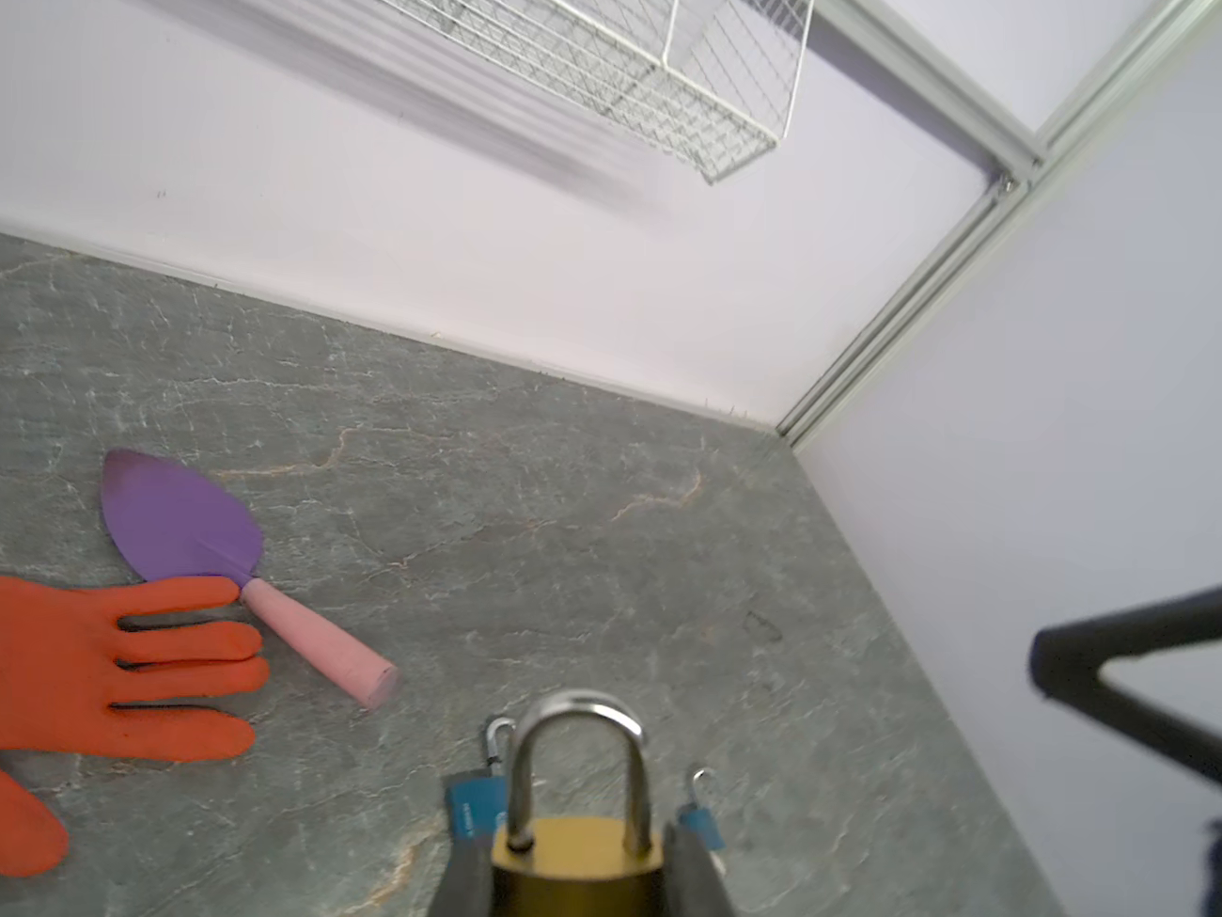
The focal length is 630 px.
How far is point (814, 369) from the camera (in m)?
0.87
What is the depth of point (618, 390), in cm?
75.0
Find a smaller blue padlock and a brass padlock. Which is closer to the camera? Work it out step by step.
Smaller blue padlock: at (475, 792), depth ≈ 36.1 cm
Brass padlock: at (575, 870), depth ≈ 8.2 cm
Depths: 8.2 < 36.1
Closer: brass padlock
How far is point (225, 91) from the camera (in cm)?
46.6
